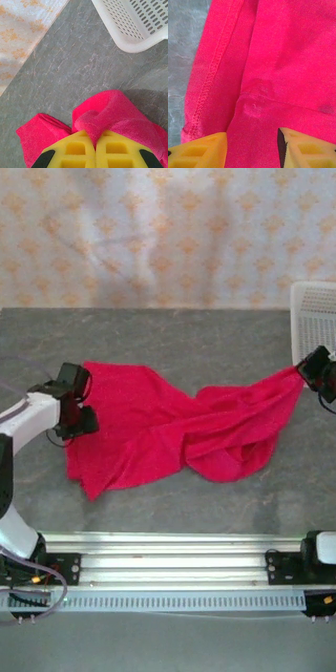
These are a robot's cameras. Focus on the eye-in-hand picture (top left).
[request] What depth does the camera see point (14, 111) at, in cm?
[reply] 64.0 centimetres.
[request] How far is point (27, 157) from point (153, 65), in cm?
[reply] 56.1 centimetres
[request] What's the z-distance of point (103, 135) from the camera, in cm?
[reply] Point (103, 135) sits about 7.9 centimetres away.
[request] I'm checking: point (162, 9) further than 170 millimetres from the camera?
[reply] Yes
